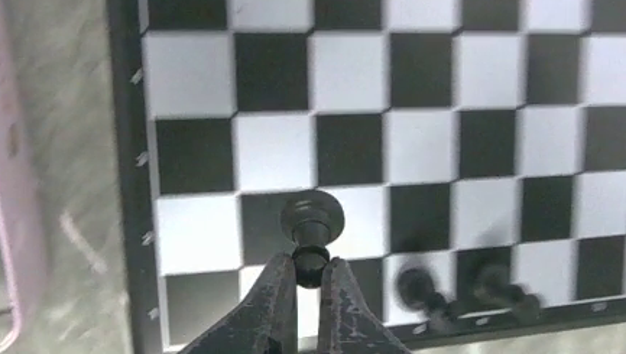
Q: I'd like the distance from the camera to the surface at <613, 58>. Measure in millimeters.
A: roughly 281 millimeters
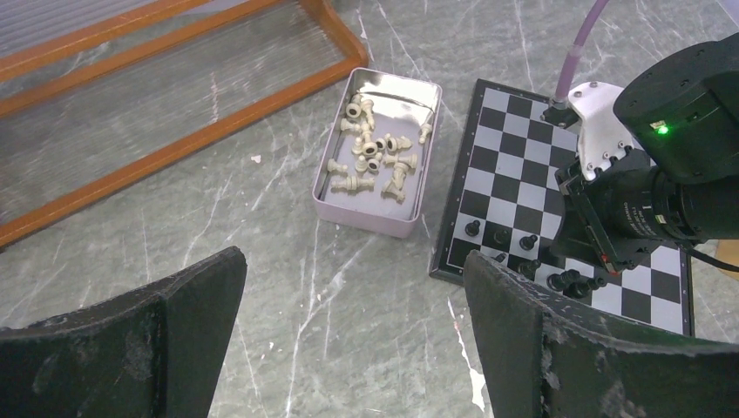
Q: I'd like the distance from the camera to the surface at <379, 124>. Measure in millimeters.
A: roughly 492 millimeters
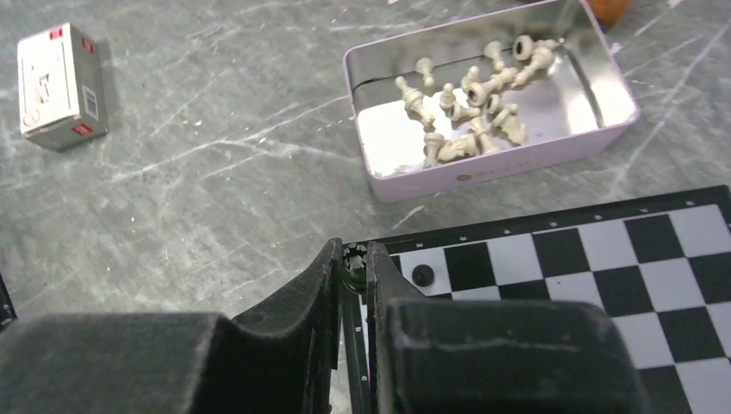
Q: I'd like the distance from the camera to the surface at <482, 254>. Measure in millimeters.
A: roughly 265 millimeters
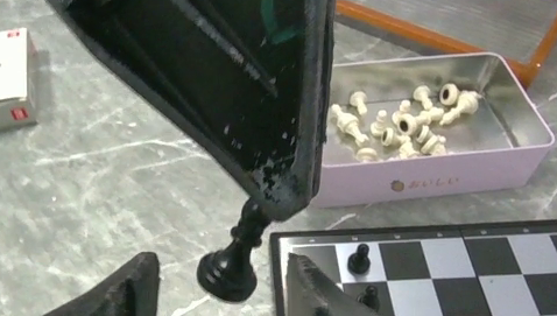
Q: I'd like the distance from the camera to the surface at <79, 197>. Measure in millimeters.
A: roughly 411 millimeters
